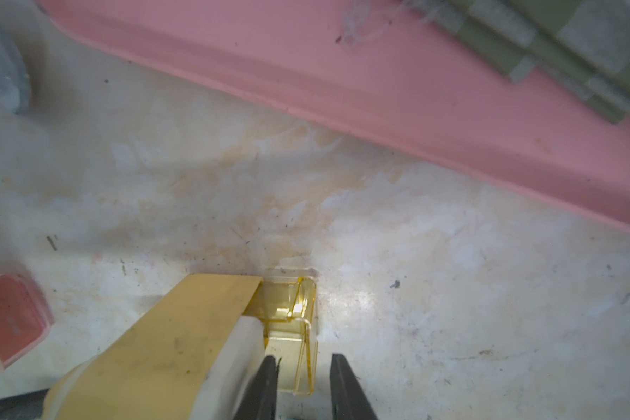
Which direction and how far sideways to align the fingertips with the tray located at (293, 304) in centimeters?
0.8 centimetres to the left
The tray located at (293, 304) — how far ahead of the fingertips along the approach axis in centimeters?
3.7 centimetres
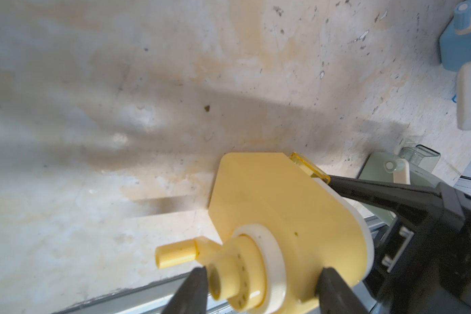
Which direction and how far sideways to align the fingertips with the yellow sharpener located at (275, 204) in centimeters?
1.1 centimetres to the right
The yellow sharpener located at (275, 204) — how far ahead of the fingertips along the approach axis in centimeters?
2.0 centimetres
